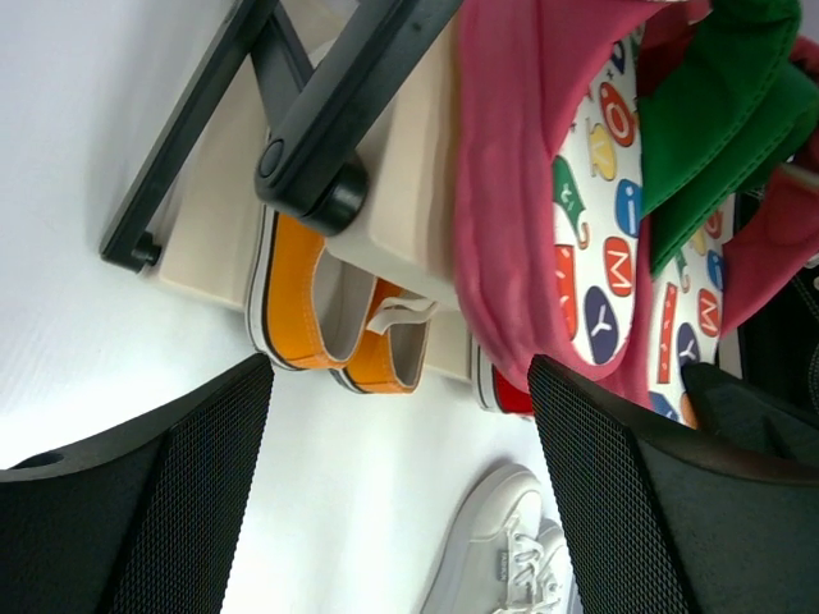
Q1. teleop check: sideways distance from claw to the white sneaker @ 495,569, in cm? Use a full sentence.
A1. The side offset from the fingertips to the white sneaker @ 495,569 works out to 8.5 cm to the right.

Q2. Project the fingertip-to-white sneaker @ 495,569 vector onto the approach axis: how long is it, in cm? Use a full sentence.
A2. Measured along the approach axis, the fingertips are short of the white sneaker @ 495,569 by 3.2 cm.

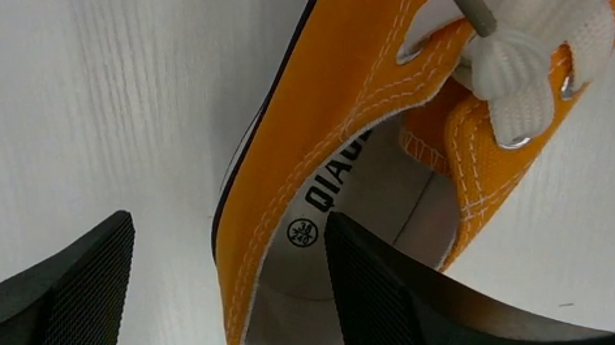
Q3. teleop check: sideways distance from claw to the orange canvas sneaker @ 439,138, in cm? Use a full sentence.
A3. The side offset from the fingertips to the orange canvas sneaker @ 439,138 works out to 5.4 cm to the right.

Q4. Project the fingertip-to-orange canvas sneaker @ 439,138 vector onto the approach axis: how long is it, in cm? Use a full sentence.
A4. Measured along the approach axis, the fingertips are short of the orange canvas sneaker @ 439,138 by 0.5 cm.

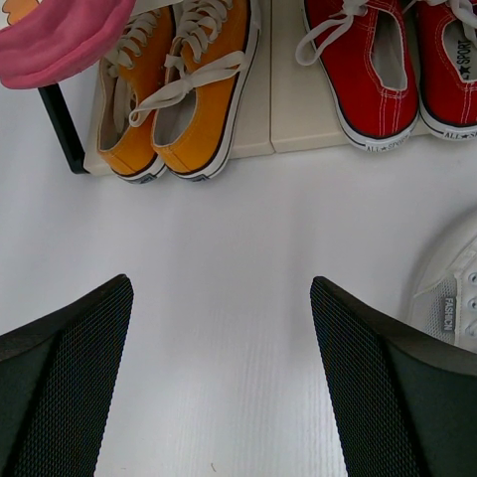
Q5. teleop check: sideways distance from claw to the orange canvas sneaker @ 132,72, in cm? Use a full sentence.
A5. The side offset from the fingertips to the orange canvas sneaker @ 132,72 works out to 9.2 cm to the left.

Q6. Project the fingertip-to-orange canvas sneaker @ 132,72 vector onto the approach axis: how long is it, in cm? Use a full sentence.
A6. Measured along the approach axis, the fingertips are short of the orange canvas sneaker @ 132,72 by 29.2 cm.

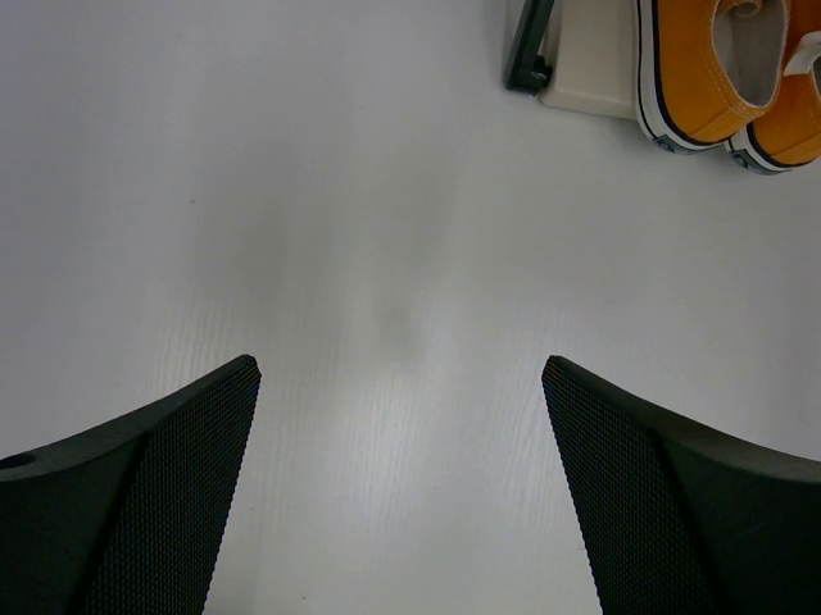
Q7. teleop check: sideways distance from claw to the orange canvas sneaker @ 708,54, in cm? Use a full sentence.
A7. The side offset from the fingertips to the orange canvas sneaker @ 708,54 works out to 17.5 cm to the right.

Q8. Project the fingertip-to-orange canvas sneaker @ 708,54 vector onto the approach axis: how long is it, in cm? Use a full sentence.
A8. Measured along the approach axis, the fingertips are short of the orange canvas sneaker @ 708,54 by 21.2 cm.

